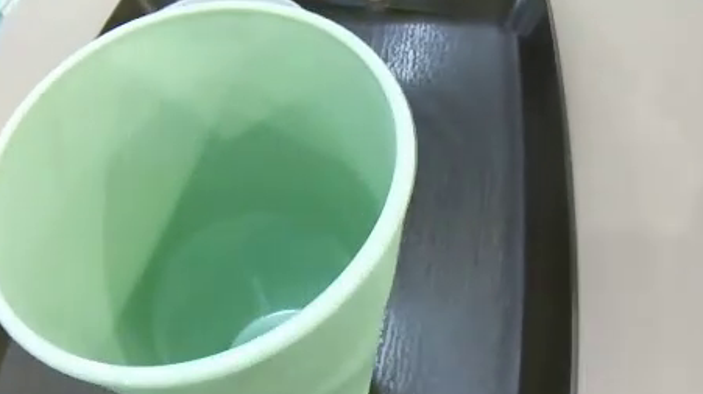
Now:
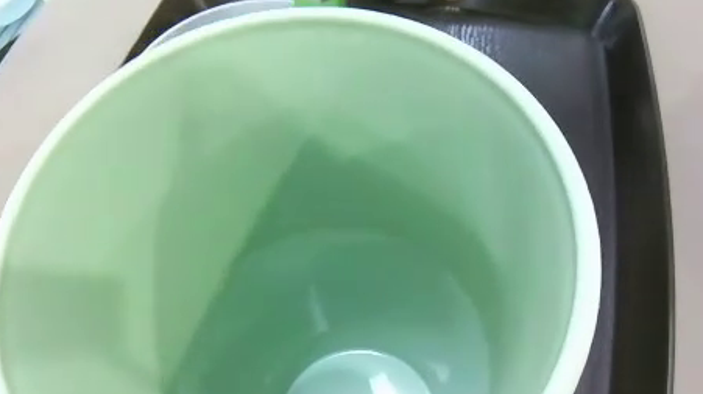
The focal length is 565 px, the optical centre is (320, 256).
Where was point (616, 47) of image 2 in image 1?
[529, 36]
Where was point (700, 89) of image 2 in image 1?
[612, 72]
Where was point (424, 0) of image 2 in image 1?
[355, 2]
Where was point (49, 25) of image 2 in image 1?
[9, 36]
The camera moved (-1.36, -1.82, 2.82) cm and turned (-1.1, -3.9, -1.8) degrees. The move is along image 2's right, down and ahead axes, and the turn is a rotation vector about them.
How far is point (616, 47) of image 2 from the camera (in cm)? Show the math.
Match in image 1: (529, 36)
Lens distortion: too large to triangulate
Depth: about 27.4 cm
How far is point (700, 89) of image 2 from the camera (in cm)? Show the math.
Match in image 1: (612, 72)
Lens distortion: too large to triangulate
Depth: about 26.8 cm
